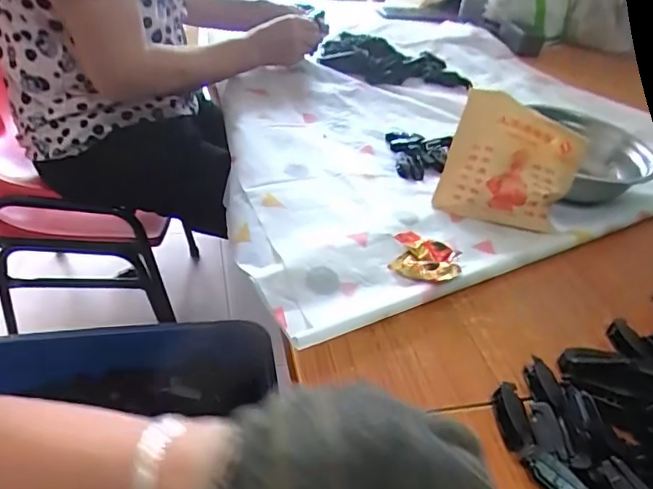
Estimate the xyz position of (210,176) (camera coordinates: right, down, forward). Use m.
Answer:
(-0.214, -0.125, 0.961)

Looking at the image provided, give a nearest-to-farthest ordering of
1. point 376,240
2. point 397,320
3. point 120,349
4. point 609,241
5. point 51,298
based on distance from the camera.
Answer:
point 397,320
point 376,240
point 609,241
point 120,349
point 51,298

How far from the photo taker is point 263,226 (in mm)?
554

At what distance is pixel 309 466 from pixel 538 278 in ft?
1.26

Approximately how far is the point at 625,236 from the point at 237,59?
2.007 ft

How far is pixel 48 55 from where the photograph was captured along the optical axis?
75.1cm

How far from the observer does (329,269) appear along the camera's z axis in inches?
19.66

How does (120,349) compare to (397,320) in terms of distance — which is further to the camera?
(120,349)

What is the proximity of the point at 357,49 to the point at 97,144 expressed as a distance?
481mm

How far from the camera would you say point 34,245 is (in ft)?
3.00

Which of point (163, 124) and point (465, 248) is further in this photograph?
point (163, 124)

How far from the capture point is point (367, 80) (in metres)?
0.93

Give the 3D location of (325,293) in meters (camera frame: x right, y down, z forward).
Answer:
(-0.001, 0.045, 0.482)

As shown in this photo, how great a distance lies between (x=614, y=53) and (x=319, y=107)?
76.1 centimetres

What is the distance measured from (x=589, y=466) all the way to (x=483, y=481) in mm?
162

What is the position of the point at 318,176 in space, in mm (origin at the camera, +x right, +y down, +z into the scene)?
(-9, -83, 637)

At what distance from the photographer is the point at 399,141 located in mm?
723

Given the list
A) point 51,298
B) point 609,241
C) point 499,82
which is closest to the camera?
point 609,241

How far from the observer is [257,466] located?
0.777ft

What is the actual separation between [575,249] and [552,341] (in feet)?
0.51

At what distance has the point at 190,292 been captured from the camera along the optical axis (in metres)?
1.36

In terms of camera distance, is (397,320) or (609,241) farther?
(609,241)

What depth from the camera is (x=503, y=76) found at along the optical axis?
99.9cm
